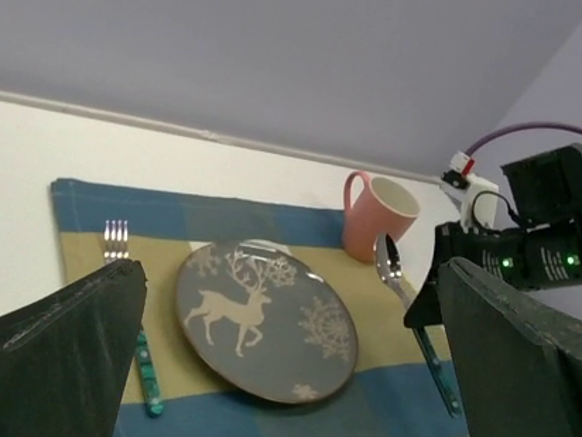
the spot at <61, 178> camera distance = 624 mm.
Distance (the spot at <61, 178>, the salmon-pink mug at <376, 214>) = 384 mm.
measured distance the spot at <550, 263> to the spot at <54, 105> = 616 mm.
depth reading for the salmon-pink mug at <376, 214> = 724 mm.
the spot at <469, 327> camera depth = 123 mm.
